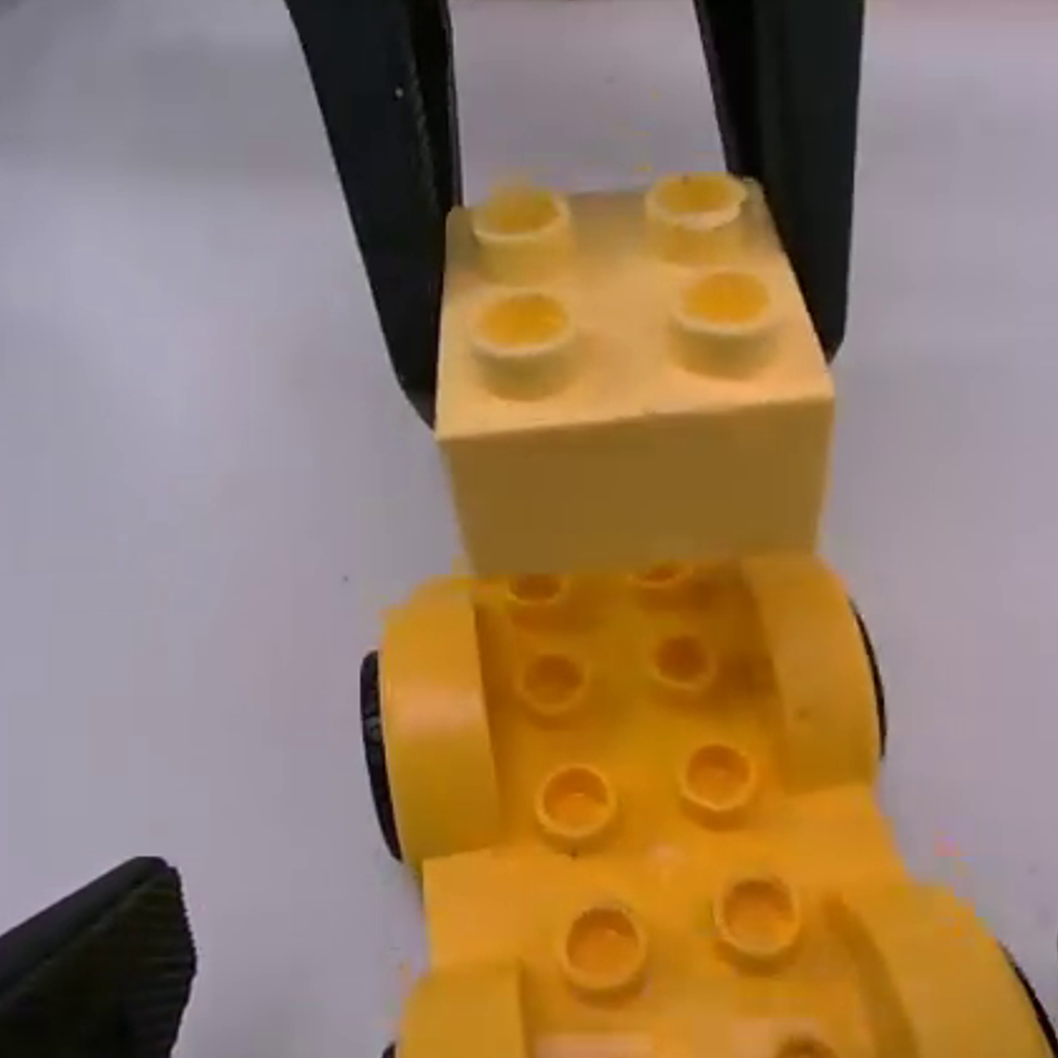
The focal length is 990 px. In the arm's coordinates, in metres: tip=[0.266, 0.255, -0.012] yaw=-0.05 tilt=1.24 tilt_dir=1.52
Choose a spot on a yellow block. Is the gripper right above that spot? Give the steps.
Yellow block: at (688, 943)
Going straight down, the gripper lands at: (622, 935)
Offset right in the picture ≈ 0.007 m
Offset up in the picture ≈ 0.000 m
Picture right, in the arm's axes = (cos(yaw), sin(yaw)) = (cos(-0.05), sin(-0.05)) = (0.999, -0.050)
Picture up, in the arm's axes = (-sin(yaw), cos(yaw)) = (0.050, 0.999)
Move = offset right * picture right + offset up * picture up = 0.007 * (0.999, -0.050) + 0.000 * (0.050, 0.999) = (0.007, 0.000) m
Target = tip + move = (0.266, 0.255) + (0.007, 0.000) = (0.273, 0.255) m
Length of the move = sqrt(0.007^2 + 0.000^2) = 0.007 m
Lined up (within 0.02 m)? 0.007 < 0.02, so yes
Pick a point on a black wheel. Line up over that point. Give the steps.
Black wheel: at (374, 749)
Going straight down, the gripper lands at: (622, 935)
Offset right in the picture ≈ -0.028 m
Offset up in the picture ≈ 0.022 m
Picture right, in the arm's axes = (cos(yaw), sin(yaw)) = (cos(-0.05), sin(-0.05)) = (0.999, -0.050)
Picture up, in the arm's axes = (-sin(yaw), cos(yaw)) = (0.050, 0.999)
Move = offset right * picture right + offset up * picture up = -0.028 * (0.999, -0.050) + 0.022 * (0.050, 0.999) = (-0.027, 0.023) m
Target = tip + move = (0.266, 0.255) + (-0.027, 0.023) = (0.239, 0.278) m
Length of the move = sqrt((-0.027)^2 + 0.023^2) = 0.035 m
Lined up already (within 0.02 m)? 0.035 >= 0.02, so no
